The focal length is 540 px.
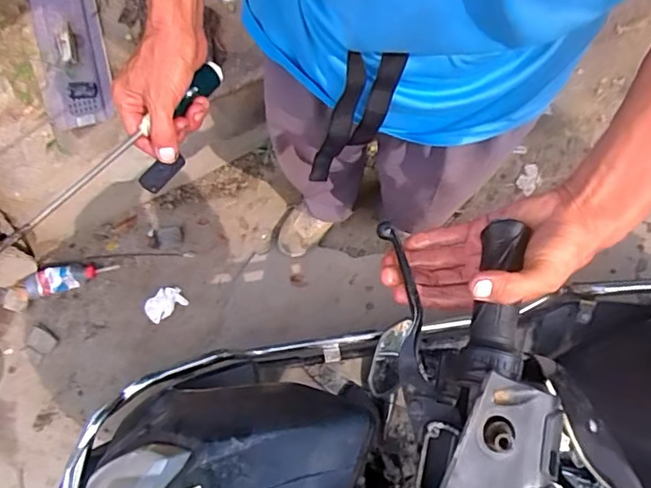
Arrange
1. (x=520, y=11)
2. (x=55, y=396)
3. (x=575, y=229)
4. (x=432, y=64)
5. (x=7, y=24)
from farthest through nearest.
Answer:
(x=55, y=396), (x=7, y=24), (x=432, y=64), (x=575, y=229), (x=520, y=11)

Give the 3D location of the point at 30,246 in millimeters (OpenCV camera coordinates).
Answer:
(-750, 7, 1327)

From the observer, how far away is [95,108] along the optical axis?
0.956 meters

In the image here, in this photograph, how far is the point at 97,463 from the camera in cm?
76.2

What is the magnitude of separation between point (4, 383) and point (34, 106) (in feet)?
2.391

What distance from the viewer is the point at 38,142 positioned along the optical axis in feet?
3.195

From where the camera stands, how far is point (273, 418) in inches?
22.37

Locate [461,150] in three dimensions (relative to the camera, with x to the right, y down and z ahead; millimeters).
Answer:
(166, -115, 673)

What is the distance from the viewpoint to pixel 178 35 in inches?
19.47

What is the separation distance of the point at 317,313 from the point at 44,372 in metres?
0.707

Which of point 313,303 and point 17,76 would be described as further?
point 313,303

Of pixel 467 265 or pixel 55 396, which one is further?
pixel 55 396

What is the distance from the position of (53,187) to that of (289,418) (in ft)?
2.321

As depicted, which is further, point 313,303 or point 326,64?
point 313,303

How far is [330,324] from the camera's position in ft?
4.550

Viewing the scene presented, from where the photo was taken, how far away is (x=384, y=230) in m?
0.497

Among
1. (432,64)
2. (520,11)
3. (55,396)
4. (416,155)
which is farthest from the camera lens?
(55,396)

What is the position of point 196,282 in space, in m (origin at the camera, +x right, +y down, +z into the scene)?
(-0.343, 0.103, 1.403)

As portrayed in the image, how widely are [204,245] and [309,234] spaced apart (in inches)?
11.36

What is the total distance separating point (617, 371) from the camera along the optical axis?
0.867 meters

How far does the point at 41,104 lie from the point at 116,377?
69.9 centimetres

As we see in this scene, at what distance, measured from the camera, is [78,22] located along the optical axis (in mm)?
974

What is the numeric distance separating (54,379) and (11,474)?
23.9 centimetres
